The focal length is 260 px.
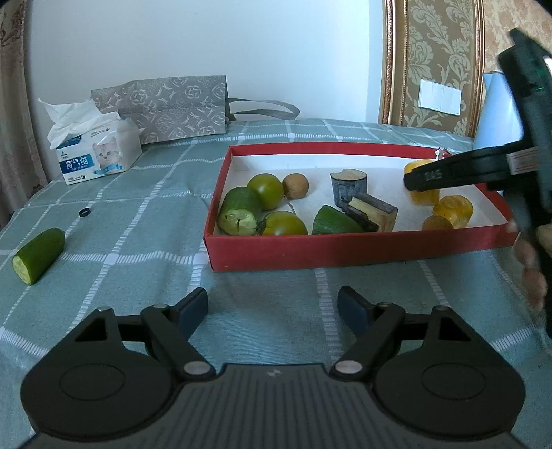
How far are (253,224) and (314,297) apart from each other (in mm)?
75

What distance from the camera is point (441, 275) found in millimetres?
178

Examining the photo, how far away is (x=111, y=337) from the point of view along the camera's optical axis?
0.07 metres

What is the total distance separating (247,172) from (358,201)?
0.16 meters

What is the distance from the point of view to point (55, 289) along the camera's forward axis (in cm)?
16.3

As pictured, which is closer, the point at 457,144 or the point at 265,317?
the point at 265,317

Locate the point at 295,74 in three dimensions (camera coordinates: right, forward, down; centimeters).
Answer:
(6.3, 67.0, -46.6)

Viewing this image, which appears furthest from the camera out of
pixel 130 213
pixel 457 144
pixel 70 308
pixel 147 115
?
pixel 457 144

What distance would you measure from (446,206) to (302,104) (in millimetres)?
625

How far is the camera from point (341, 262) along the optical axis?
184 millimetres

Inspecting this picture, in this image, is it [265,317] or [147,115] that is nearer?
[265,317]

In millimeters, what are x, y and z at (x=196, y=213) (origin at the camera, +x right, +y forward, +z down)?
(-79, 253, -16)

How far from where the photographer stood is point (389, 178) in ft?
1.02

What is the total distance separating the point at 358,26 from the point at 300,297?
817mm

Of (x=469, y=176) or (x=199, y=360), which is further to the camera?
(x=469, y=176)

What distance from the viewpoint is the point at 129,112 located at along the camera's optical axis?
408 mm

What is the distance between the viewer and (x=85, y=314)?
5.84 inches

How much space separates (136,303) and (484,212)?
379 millimetres

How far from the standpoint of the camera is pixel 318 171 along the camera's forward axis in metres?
0.32

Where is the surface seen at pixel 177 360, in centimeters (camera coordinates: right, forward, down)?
(-2.7, 6.2, 3.6)

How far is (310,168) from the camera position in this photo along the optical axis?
1.085 ft

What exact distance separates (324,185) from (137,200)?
22.4cm

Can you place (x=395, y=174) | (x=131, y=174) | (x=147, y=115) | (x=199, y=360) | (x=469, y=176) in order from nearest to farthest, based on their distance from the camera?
(x=199, y=360)
(x=469, y=176)
(x=395, y=174)
(x=131, y=174)
(x=147, y=115)
